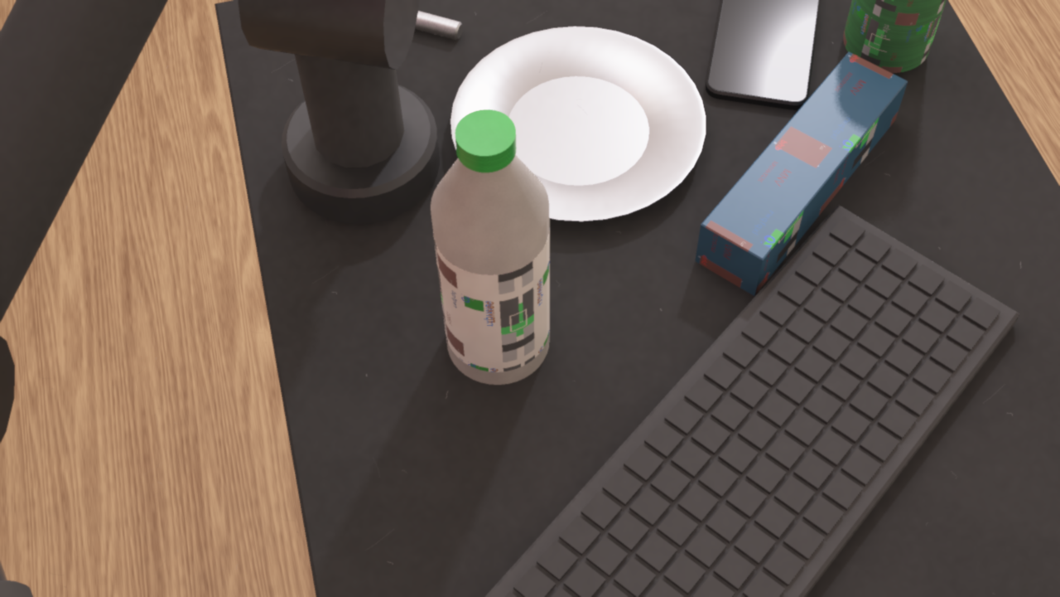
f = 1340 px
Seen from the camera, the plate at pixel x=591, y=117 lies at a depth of 90.8 cm.
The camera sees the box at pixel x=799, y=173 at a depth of 83.3 cm.
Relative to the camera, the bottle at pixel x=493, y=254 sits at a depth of 68.6 cm.
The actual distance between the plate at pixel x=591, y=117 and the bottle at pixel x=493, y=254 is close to 25.1 cm.
